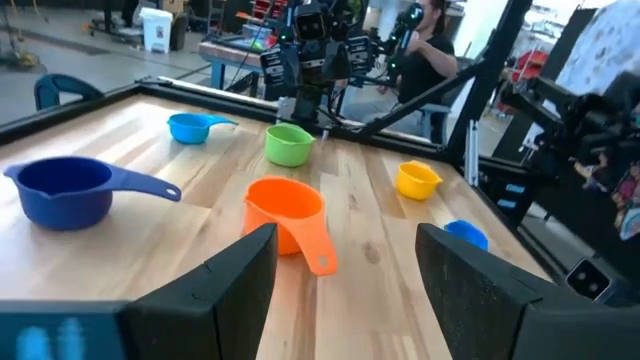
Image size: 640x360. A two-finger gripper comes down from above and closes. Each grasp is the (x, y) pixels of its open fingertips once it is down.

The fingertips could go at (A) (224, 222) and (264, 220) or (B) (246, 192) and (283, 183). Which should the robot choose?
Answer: A

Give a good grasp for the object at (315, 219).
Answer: [[267, 247], [325, 220]]

